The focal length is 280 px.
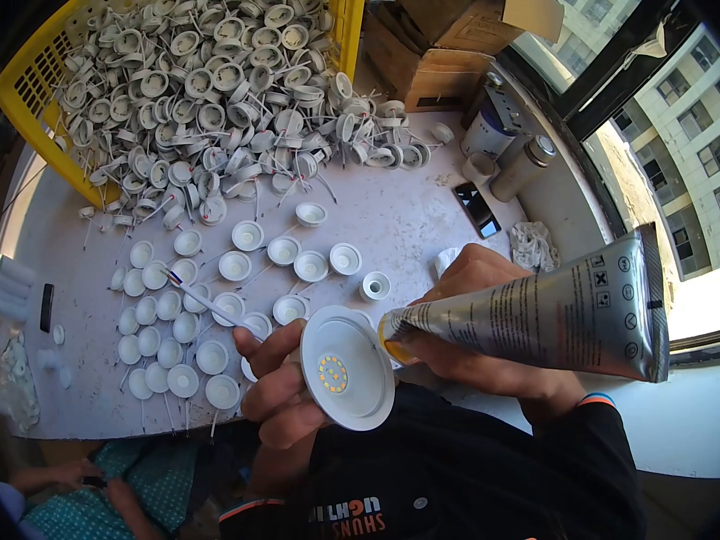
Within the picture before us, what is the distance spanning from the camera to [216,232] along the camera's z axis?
606 millimetres

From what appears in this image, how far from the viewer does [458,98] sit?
756 mm

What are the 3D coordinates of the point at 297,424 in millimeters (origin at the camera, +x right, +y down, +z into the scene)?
(-29, 72, 112)

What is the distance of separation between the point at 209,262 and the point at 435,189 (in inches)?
23.67

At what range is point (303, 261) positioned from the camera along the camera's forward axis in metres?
0.572

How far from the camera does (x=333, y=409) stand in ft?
0.377

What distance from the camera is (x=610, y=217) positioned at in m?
0.484

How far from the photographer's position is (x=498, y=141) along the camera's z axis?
0.645m

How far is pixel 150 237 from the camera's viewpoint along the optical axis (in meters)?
0.575

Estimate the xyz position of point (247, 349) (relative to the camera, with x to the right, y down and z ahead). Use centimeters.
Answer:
(-6.6, 4.6, 14.6)

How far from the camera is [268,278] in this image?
1.916ft

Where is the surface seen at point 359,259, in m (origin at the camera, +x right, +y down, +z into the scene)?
(-0.002, -0.022, 0.604)

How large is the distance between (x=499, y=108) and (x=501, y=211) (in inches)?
11.78

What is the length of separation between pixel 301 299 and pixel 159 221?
0.451 m

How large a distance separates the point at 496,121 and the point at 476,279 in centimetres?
66.1

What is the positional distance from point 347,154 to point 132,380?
0.776m

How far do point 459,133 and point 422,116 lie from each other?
0.137m

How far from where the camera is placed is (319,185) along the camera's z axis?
65.9 cm
